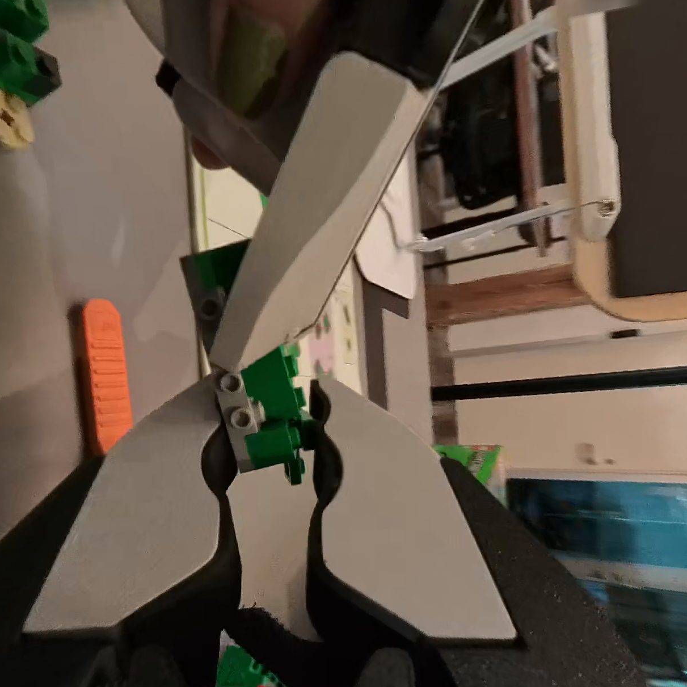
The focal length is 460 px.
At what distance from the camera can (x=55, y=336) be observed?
5.48 inches

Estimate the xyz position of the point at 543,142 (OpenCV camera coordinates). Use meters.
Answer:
(0.906, -0.909, 2.518)

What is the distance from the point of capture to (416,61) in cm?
7.3

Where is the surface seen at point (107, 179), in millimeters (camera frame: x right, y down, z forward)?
(-90, -60, 171)

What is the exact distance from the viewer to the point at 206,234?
21.4 centimetres

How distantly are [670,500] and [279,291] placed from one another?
4.119 meters

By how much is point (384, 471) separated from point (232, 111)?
0.070 meters

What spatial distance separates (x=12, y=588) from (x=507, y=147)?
185.0cm

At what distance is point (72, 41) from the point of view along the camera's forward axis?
0.167m

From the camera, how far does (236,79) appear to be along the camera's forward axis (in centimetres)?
8.1

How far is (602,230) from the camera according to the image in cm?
36.3

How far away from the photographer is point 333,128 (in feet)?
0.246

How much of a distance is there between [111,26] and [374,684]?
0.230 m

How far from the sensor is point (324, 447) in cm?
9.7

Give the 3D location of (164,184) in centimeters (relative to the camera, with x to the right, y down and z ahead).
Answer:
(-7.8, -6.6, 19.8)

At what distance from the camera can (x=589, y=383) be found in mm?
1387
